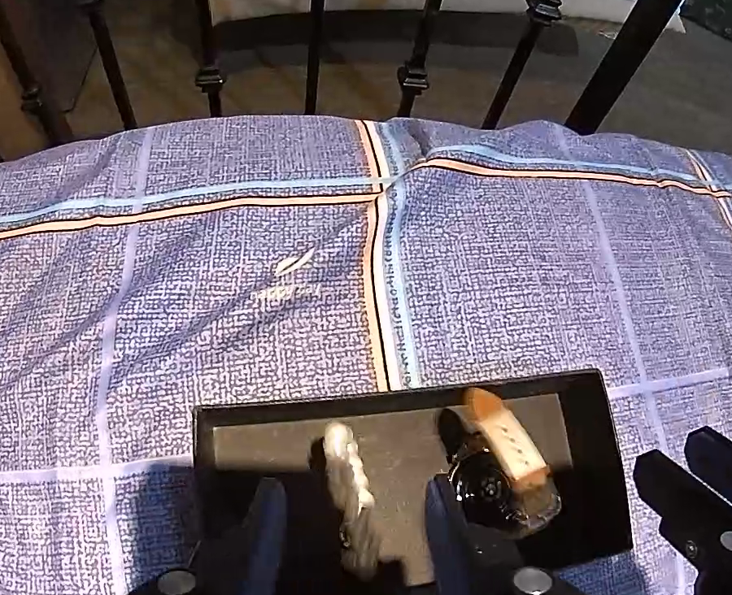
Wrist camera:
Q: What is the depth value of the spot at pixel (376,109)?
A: 106.4 centimetres, roughly.
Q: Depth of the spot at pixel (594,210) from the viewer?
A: Looks like 32.2 centimetres.
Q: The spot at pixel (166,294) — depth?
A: It's about 25.2 centimetres away.
